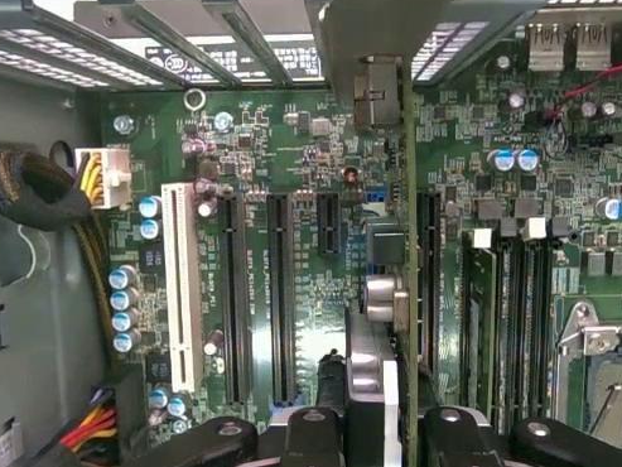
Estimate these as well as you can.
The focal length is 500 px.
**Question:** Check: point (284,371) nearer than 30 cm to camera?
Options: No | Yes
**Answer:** Yes

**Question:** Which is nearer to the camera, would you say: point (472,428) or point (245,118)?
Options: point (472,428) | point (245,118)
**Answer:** point (472,428)

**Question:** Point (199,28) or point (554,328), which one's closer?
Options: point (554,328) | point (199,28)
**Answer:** point (199,28)

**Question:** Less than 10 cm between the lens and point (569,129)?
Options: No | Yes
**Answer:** No

